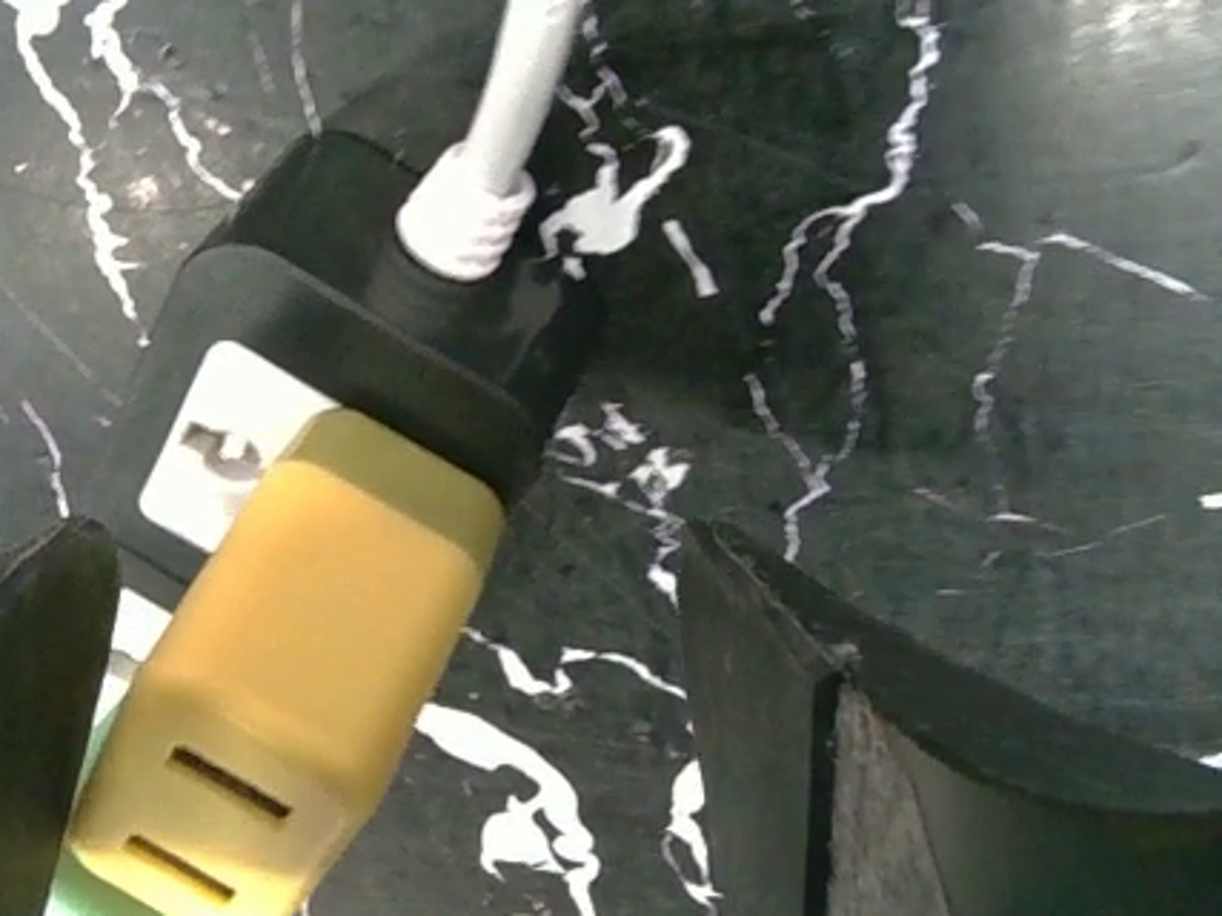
**Question:** What is the maximum extent of the yellow charger block at pixel <287, 674>?
a: 0.111 meters
b: 0.054 meters
**Answer:** b

**Question:** the yellow charger block at pixel <287, 674> how wide
**Answer:** 0.026 meters.

**Question:** How far does the small black socket block at pixel <447, 356> sit from the yellow charger block at pixel <287, 674>?
a: 0.056 meters
b: 0.039 meters
**Answer:** b

**Question:** In this picture, how far from the camera is the yellow charger block at pixel <287, 674>?
a: 0.026 meters
b: 0.120 meters
c: 0.056 meters
**Answer:** b

